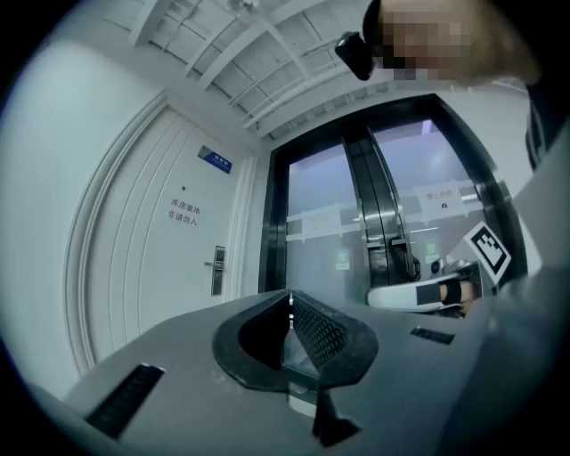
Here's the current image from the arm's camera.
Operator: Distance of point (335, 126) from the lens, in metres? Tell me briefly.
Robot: From where the picture was taken, point (335, 126) is about 1.251 metres away.
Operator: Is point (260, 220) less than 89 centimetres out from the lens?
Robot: No.
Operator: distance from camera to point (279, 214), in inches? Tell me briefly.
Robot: Point (279, 214) has a depth from the camera of 52.2 inches.
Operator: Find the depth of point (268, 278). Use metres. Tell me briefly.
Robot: Point (268, 278) appears at a camera distance of 1.072 metres.
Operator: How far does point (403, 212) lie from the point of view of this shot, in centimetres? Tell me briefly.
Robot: Point (403, 212) is at a depth of 73.1 centimetres.
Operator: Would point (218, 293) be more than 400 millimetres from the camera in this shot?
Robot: Yes.
